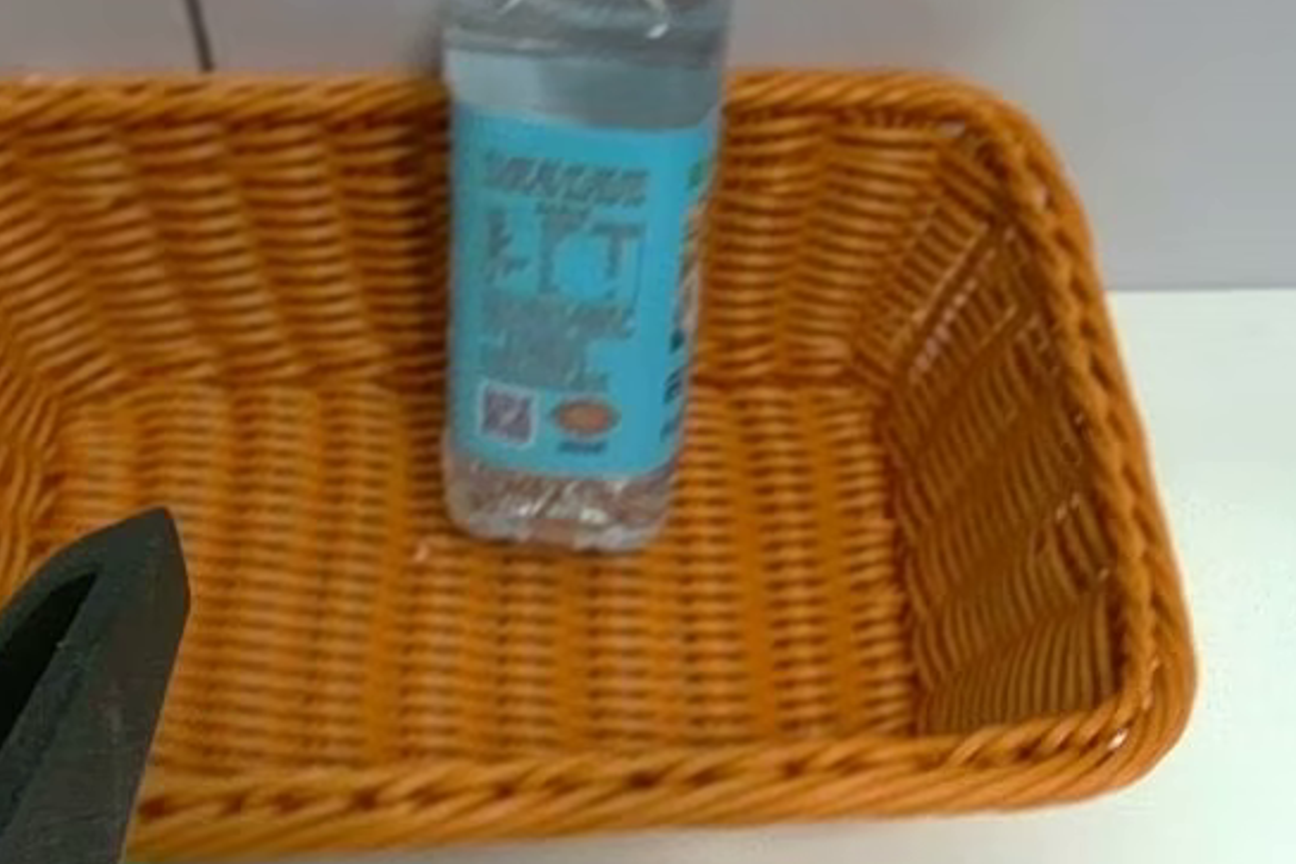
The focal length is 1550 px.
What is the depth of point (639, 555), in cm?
40.4
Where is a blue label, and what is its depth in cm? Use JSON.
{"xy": [575, 193], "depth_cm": 31.7}
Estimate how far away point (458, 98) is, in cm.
31.6
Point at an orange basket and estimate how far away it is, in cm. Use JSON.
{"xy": [108, 272], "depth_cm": 39.7}
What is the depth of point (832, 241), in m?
0.40
